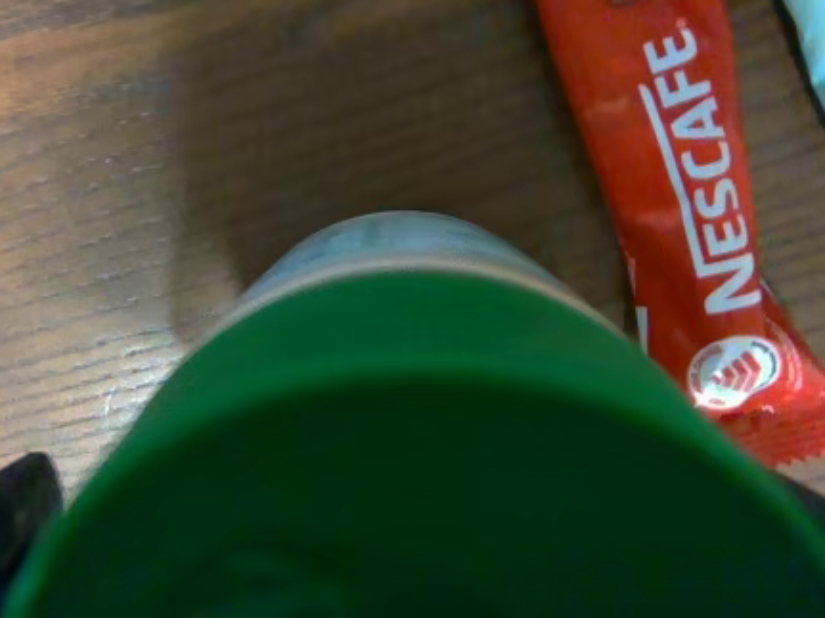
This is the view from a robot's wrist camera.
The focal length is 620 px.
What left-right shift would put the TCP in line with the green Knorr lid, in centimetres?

Right 0.7 centimetres

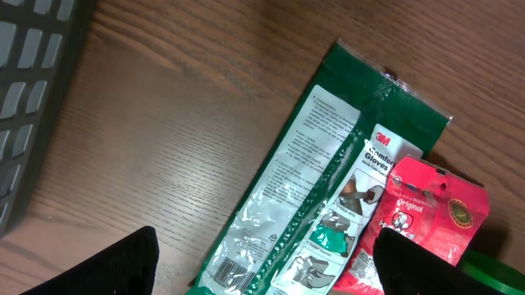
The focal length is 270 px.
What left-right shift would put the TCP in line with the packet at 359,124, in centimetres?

Right 9.0 centimetres

